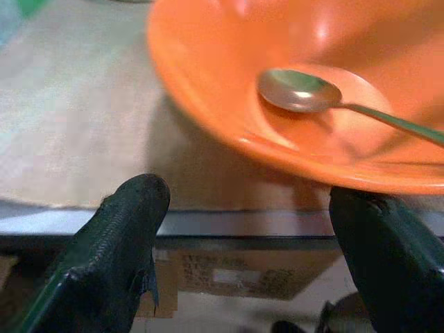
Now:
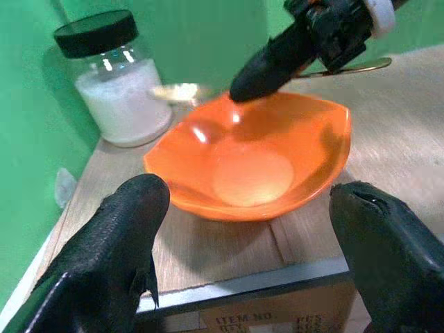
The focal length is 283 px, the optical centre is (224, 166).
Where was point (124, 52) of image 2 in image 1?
out of view
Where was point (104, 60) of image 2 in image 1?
out of view
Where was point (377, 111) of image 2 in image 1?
out of view
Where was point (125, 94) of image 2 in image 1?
out of view
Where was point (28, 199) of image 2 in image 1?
out of view
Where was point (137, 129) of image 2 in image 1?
out of view
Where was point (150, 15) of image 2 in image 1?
out of view
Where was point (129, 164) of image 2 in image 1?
[117, 19]
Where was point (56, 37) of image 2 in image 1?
out of view
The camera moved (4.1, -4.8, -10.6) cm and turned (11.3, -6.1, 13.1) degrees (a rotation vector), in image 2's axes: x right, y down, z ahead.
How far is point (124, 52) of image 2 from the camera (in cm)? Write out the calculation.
Match in image 1: out of view, so can't triangulate
Estimated depth ≈ 32.4 cm
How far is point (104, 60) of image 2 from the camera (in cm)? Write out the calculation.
Match in image 1: out of view, so can't triangulate
Estimated depth ≈ 31.4 cm
